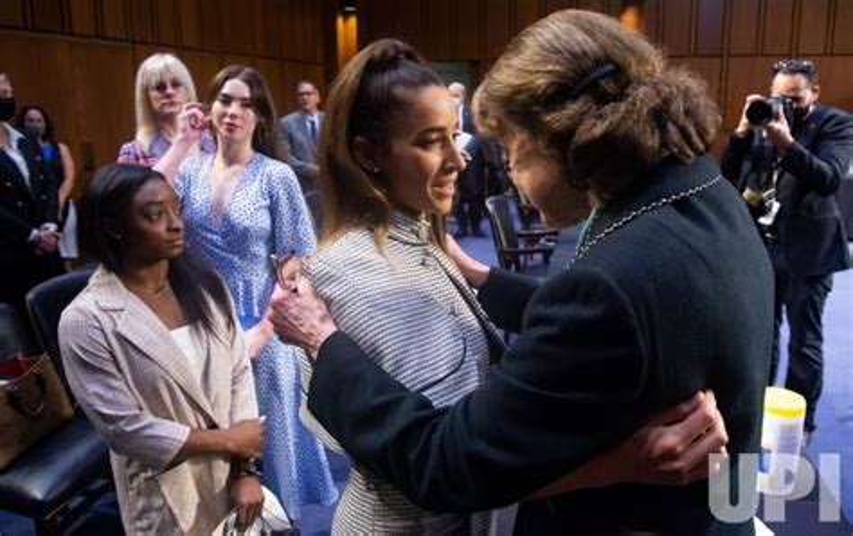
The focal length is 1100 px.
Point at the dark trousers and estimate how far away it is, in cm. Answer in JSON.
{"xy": [801, 331], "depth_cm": 454.6}
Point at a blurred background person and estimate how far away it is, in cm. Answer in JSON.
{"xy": [240, 252], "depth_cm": 354.3}
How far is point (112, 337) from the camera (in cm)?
268.9
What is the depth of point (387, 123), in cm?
216.9
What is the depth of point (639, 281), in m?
1.712
